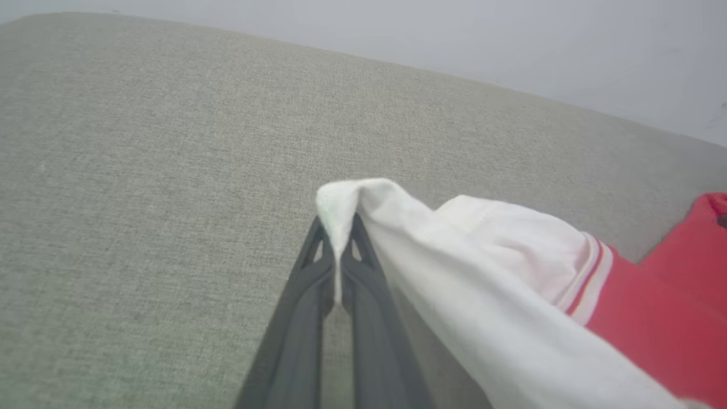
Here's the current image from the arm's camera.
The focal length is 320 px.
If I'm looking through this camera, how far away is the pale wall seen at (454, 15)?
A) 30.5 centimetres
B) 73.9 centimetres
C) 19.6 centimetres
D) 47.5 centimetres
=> D
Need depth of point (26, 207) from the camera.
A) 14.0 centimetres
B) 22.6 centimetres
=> A
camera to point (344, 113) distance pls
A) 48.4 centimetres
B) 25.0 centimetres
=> B
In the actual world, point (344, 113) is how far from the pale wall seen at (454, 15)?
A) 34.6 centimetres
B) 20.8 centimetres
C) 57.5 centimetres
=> A
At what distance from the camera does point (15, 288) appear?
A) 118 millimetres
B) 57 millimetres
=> A
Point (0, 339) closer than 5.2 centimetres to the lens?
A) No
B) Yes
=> A
